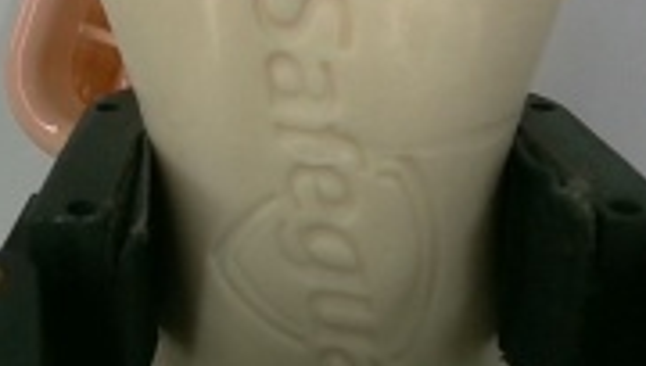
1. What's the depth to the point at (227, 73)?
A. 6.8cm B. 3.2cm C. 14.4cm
A
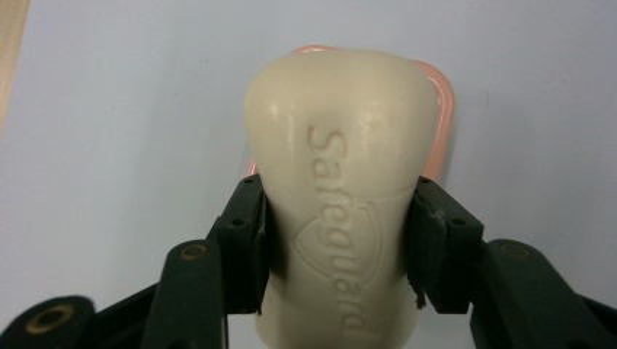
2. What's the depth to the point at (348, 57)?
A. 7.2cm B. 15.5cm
A
